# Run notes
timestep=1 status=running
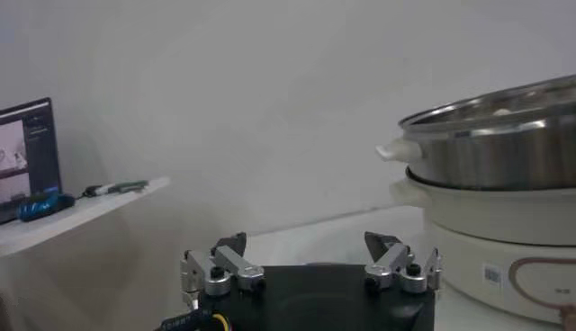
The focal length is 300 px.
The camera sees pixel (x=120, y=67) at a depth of 74.7 cm.
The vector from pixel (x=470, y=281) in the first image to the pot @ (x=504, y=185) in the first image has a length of 12.2 cm.
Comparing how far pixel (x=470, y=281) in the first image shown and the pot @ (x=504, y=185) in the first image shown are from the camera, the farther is pixel (x=470, y=281) in the first image shown.
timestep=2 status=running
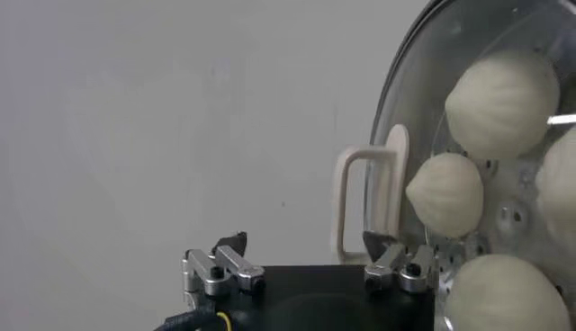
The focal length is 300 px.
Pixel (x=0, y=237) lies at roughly 54.5 cm from the camera.
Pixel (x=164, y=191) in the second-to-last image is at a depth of 80.1 cm.
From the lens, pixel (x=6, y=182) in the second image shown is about 54.2 cm away.
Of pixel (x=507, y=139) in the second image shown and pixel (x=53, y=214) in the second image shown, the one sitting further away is pixel (x=53, y=214) in the second image shown.
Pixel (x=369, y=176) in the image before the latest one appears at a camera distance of 72.0 cm.
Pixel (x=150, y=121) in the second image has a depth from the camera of 52.5 cm.
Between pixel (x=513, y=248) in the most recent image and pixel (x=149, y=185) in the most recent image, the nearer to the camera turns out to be pixel (x=513, y=248) in the most recent image.
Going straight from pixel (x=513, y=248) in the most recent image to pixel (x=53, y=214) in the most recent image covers 67.8 cm.
